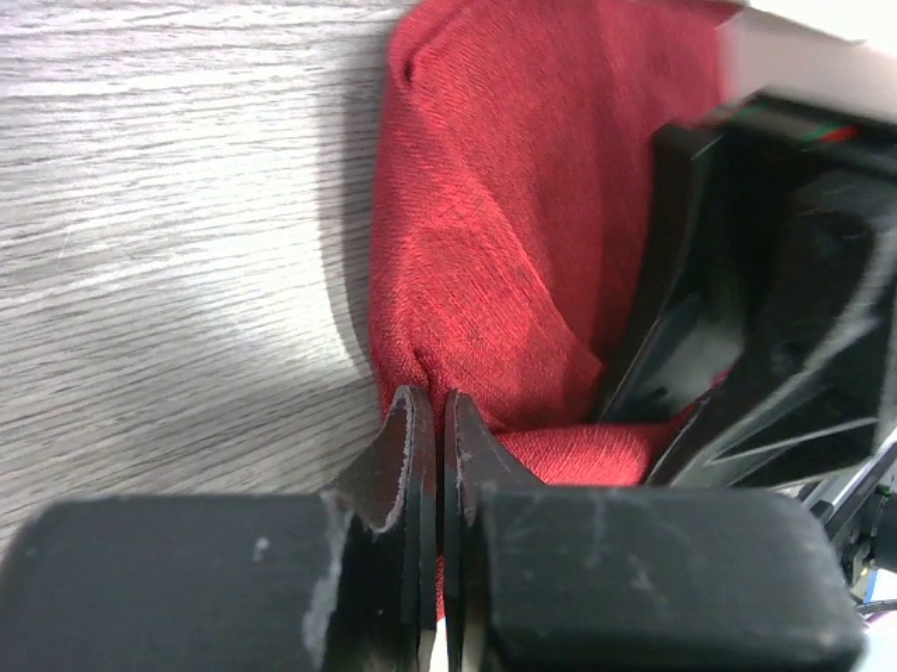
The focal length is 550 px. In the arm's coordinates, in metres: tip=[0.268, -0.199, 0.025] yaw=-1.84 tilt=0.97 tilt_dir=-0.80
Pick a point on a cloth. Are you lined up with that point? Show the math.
Cloth: pixel (524, 105)
Where the gripper would land if lowered vertically: (408, 398)
Error right in the image ≈ 0.041 m
Error up in the image ≈ 0.090 m
Image right, in the arm's axes = (cos(yaw), sin(yaw)) = (cos(-1.84), sin(-1.84)) = (-0.266, -0.964)
Image up, in the arm's axes = (-sin(yaw), cos(yaw)) = (0.964, -0.266)
Move = error right · image right + error up · image up = 0.041 · (-0.266, -0.964) + 0.090 · (0.964, -0.266) = (0.076, -0.063) m
Target = tip + move = (0.268, -0.199) + (0.076, -0.063) = (0.344, -0.262) m
Length of the move = √(0.076² + (-0.063)²) = 0.099 m
Lined up (within 0.02 m)? 0.099 ≥ 0.02, so no
